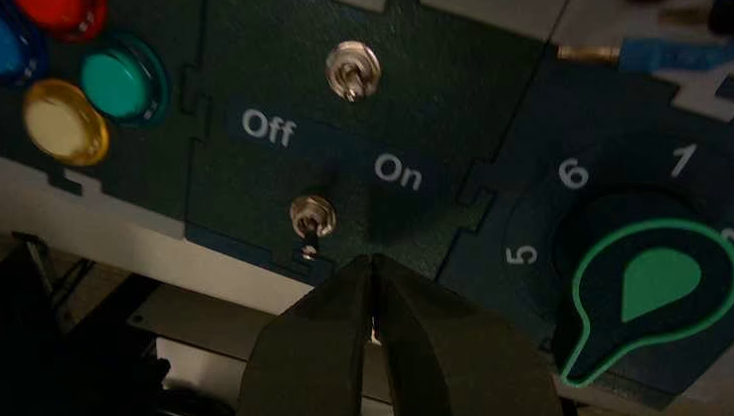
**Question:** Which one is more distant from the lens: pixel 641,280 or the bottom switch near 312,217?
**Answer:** the bottom switch near 312,217

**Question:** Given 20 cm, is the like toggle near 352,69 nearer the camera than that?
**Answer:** yep

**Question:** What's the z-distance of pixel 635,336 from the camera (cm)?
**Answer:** about 12.8 cm

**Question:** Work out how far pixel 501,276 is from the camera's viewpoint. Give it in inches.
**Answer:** about 5.8 in

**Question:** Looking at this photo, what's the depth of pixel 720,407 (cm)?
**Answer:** about 16.1 cm

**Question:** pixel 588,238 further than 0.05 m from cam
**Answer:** yep

